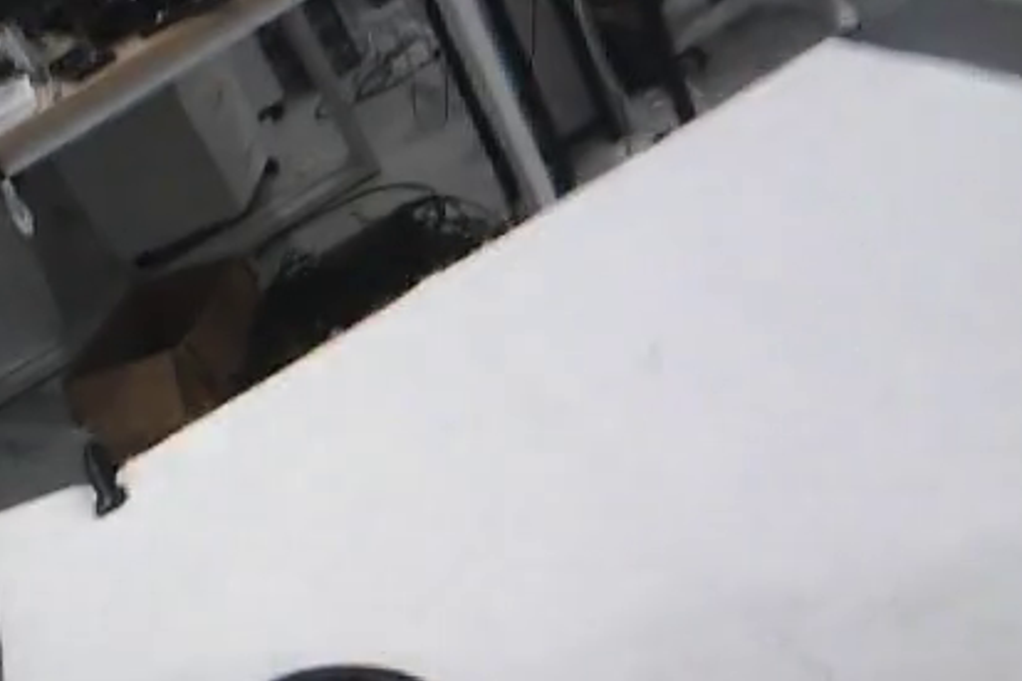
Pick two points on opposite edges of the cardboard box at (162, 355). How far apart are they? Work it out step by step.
Actual size: about 40.4 cm
Opposite edges: (72, 410), (259, 297)
Apparent size = sqrt((259 - 72)^2 + (410 - 297)^2) = 218 px
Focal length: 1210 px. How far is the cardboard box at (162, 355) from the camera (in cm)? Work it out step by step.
Distance = focal length * actual size / apparent size = 1210 * 40.4 / 218 = 224.2 cm
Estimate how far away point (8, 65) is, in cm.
196.4
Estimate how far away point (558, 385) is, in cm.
59.4
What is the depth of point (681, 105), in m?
2.263
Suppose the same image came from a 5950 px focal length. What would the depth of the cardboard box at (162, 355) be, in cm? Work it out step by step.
Distance = focal length * actual size / apparent size = 5950 * 40.4 / 218 = 1102.7 cm
